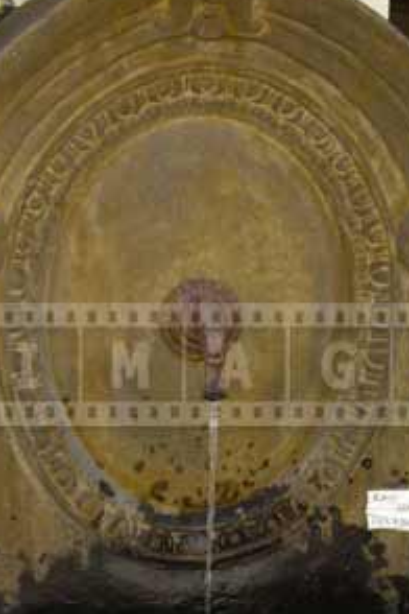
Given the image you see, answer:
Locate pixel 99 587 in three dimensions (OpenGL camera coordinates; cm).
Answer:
(-18, -49, -221)

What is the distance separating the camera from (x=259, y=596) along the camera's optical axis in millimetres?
2279

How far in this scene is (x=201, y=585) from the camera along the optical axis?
7.40ft

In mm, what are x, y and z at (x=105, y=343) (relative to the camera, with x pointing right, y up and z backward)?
(-171, -63, -2216)

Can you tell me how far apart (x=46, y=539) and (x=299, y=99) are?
33.9 inches

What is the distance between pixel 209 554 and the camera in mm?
2246

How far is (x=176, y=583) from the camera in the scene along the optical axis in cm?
224

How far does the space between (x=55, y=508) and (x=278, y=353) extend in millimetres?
478

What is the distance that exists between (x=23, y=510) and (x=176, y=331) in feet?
1.32

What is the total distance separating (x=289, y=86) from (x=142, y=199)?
310 millimetres

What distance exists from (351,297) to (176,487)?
1.50ft

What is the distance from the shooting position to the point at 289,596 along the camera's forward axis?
2.29m

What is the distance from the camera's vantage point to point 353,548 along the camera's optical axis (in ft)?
7.51

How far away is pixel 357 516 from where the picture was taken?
2.28 m

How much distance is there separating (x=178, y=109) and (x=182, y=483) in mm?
652

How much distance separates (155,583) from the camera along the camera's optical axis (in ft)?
7.32

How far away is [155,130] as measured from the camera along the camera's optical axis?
86.0 inches

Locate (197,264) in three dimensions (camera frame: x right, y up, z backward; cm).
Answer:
(-1, 7, -223)
